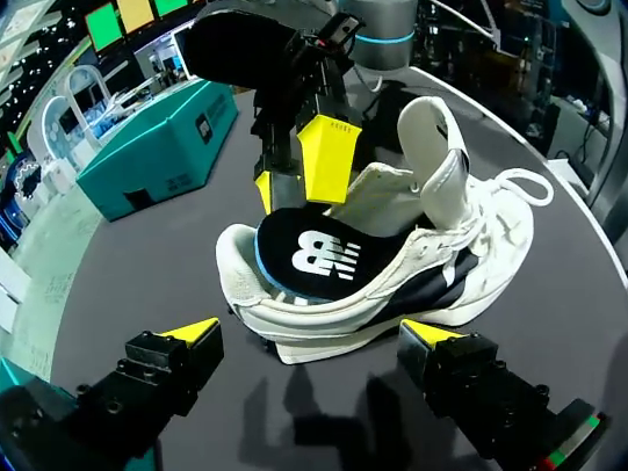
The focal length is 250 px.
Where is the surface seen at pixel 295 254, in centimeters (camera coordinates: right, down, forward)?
(-1.1, 1.1, 14.0)

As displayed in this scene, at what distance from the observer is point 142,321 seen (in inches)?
9.74

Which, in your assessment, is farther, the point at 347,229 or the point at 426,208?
the point at 347,229

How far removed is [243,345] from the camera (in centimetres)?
21.2

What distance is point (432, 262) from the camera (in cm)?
12.9

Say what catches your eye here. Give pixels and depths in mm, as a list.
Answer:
- half-raised insole (308,258): 142 mm

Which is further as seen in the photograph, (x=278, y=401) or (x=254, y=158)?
(x=254, y=158)

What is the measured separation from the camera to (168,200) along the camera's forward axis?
410 mm

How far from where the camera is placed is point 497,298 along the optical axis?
18.4 centimetres

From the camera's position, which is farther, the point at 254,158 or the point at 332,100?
the point at 254,158

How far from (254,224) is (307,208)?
17.0 cm

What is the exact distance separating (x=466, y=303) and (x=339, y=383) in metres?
0.12

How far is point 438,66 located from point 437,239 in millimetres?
2961

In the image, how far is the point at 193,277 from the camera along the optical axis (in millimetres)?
277

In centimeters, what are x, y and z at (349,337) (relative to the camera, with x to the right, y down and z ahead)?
(2.7, 7.7, 17.4)

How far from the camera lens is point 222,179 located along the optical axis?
403 mm

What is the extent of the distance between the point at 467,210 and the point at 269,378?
20.2cm

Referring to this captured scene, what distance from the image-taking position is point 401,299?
0.449ft
